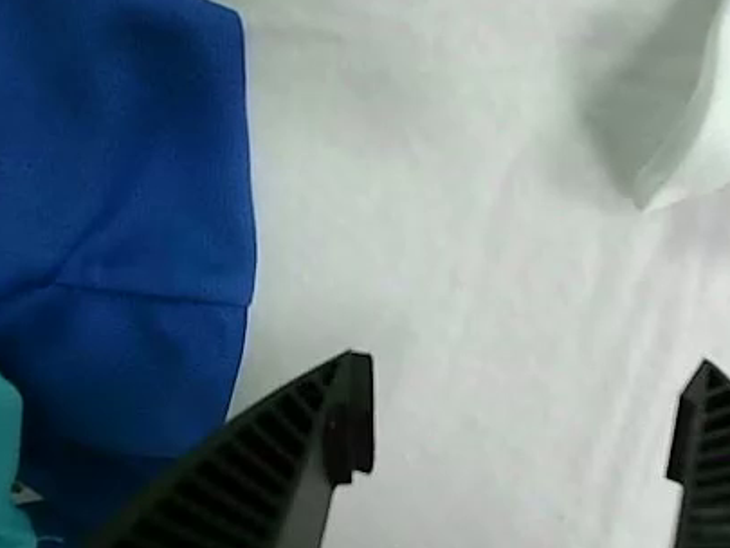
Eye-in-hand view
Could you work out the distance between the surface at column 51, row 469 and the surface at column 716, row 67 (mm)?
~157 millimeters
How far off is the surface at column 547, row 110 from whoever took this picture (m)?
Roughly 0.166 meters from the viewpoint.
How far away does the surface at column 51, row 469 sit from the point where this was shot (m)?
Estimated at 0.179 meters.
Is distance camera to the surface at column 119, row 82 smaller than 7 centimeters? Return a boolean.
False
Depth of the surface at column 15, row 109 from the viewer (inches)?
About 6.0 inches from the camera.
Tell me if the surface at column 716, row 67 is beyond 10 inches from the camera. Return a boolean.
False
